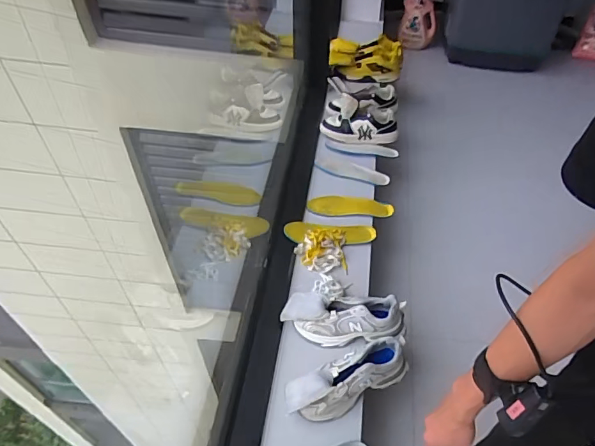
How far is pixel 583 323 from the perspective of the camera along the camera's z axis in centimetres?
41.1

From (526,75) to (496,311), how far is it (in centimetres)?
136.8

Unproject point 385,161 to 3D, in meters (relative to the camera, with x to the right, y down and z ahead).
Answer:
(0.314, -0.213, 1.574)

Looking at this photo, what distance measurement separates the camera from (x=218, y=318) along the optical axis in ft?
3.83

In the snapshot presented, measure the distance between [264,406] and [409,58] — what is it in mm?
1790

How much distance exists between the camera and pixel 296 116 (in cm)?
172.2

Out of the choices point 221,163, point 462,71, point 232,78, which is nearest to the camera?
point 221,163

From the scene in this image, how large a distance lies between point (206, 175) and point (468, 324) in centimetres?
104.7

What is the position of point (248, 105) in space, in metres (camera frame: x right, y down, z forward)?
(-0.168, -0.418, 1.673)

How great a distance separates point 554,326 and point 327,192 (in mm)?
1072

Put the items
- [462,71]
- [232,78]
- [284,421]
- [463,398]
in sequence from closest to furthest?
[463,398]
[284,421]
[232,78]
[462,71]

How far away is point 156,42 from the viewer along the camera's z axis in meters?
2.57

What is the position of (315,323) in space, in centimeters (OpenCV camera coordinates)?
(4.8, 24.9, 110.8)

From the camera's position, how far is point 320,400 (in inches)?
38.01

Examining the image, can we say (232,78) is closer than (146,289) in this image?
No

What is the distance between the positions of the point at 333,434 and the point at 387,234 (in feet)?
2.59

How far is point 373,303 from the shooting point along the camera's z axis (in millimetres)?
1114

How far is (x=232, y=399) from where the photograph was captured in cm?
107.4

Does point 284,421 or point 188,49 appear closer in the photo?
point 284,421

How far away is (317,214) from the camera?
1408mm

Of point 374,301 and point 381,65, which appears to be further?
point 381,65

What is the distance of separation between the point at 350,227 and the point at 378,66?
0.82 metres

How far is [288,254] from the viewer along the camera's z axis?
130.7cm
